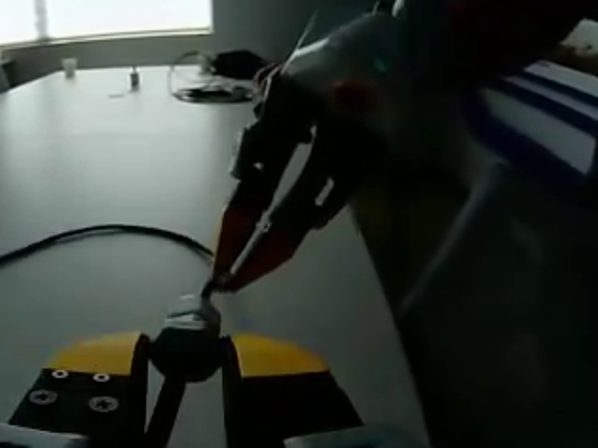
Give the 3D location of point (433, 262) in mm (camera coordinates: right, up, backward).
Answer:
(127, -39, -358)

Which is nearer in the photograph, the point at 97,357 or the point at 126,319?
the point at 97,357

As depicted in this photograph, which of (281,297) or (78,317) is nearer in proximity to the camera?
(78,317)

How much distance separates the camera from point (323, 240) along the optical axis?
497mm

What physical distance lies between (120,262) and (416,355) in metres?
0.32

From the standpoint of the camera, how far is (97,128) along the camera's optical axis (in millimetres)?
853

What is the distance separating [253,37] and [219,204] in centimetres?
190.5

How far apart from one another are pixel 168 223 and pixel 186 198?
2.86 inches

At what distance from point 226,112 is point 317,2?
1.46 metres

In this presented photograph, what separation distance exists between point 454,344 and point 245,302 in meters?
0.20

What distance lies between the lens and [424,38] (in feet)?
0.65

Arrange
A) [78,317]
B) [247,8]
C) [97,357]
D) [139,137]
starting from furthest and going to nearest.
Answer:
[247,8] > [139,137] > [78,317] > [97,357]

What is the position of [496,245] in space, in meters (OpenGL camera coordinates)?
(0.162, -0.023, -0.297)

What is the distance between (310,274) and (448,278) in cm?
15.6

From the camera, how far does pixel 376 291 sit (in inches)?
16.28

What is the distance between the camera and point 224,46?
2.16m

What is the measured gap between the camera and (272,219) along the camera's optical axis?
25.5 cm

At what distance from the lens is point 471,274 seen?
314 mm

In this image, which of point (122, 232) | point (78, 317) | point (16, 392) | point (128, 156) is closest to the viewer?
point (16, 392)

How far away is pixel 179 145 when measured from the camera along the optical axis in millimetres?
772

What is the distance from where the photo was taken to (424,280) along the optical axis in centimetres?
36.3

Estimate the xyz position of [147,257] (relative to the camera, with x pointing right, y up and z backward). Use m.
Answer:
(-0.170, -0.041, -0.433)

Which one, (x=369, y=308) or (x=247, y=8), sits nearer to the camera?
(x=369, y=308)
